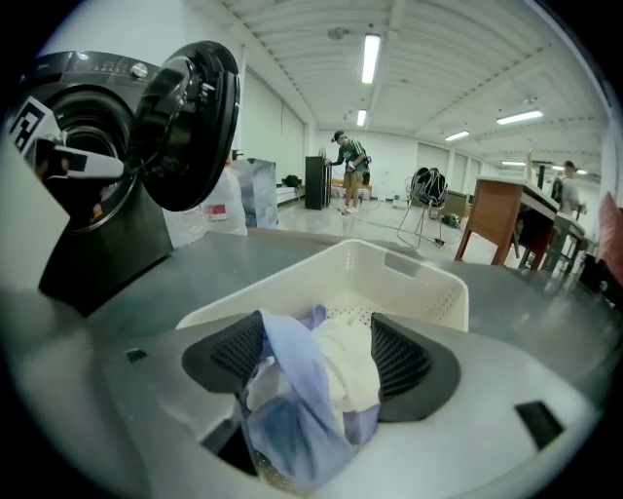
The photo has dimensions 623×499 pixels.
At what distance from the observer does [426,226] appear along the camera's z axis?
2348 millimetres

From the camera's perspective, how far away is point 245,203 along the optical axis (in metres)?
1.498

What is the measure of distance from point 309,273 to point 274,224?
73.42 inches

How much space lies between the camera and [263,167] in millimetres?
1498

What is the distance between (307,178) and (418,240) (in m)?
2.306

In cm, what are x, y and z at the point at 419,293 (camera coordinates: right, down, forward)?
(20.3, 9.5, 24.2)

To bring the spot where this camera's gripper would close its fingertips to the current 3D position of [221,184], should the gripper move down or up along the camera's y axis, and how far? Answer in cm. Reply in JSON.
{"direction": "up", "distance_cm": 41.5}

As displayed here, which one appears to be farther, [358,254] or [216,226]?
[216,226]

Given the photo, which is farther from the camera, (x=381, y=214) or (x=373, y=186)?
(x=373, y=186)

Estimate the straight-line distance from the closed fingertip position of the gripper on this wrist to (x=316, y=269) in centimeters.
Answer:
16.5

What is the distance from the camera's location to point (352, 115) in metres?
4.001

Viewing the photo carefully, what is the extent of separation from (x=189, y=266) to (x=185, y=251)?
159mm

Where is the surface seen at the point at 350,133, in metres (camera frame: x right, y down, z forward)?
(1.427, -4.318, 4.819)

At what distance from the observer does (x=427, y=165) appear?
4631 mm

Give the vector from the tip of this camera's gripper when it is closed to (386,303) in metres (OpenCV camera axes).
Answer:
(0.168, 0.077, 0.187)

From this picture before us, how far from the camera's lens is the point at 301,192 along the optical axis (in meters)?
4.543

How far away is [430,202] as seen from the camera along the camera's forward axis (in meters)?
1.217

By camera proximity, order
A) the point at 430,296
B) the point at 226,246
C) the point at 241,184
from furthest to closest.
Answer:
1. the point at 241,184
2. the point at 226,246
3. the point at 430,296

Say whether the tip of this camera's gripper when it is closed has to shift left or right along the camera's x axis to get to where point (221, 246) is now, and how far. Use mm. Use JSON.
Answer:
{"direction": "left", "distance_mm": 427}

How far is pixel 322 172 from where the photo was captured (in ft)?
9.049

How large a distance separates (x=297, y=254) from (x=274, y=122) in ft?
11.813

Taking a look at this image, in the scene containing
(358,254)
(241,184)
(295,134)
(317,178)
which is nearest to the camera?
(358,254)

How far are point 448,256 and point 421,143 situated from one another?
5902 millimetres

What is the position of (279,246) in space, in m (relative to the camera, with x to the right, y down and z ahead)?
(-0.153, 0.006, 0.649)

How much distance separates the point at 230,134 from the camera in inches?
8.91

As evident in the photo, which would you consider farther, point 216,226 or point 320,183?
point 320,183

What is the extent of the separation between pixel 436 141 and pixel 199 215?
7.692 m
